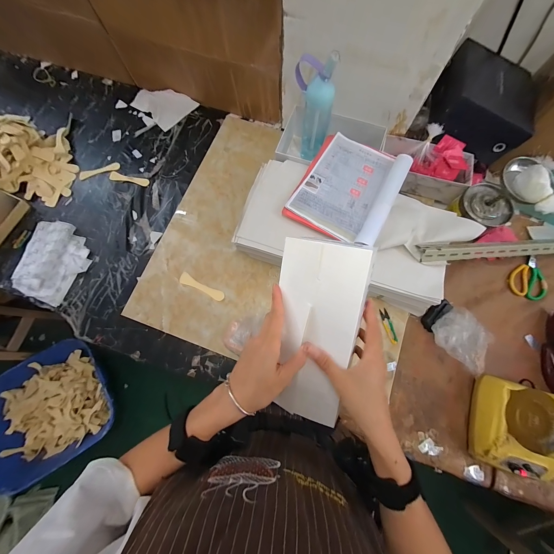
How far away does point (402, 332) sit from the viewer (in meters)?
0.70

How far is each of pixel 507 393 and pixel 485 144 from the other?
712 millimetres

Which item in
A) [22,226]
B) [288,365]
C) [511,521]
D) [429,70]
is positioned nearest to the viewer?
[288,365]

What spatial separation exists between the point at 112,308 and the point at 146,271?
14.7 cm

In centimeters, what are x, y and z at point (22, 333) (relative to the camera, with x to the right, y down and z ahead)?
(-128.9, 28.5, 123.6)

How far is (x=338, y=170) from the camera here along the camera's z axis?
0.70m

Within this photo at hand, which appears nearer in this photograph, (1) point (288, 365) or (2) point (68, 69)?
(1) point (288, 365)

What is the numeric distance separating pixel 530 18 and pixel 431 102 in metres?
0.27

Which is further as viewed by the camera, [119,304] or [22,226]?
[22,226]

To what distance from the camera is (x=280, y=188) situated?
69.2 centimetres

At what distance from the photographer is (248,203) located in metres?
0.69

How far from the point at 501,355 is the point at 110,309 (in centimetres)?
115.8

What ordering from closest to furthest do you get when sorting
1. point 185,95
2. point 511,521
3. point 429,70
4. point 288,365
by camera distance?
point 288,365, point 429,70, point 185,95, point 511,521

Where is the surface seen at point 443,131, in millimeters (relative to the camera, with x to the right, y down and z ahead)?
(482, -421, 706)

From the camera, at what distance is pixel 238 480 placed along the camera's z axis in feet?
0.84

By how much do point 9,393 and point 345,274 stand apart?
75.14 inches

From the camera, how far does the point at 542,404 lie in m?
0.52

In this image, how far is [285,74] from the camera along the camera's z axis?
716 millimetres

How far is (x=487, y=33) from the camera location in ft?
2.48

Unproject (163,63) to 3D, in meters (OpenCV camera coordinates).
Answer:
(-0.412, -0.771, 0.880)

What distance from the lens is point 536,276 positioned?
758 millimetres

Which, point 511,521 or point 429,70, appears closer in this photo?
point 429,70

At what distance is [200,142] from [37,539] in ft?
3.28
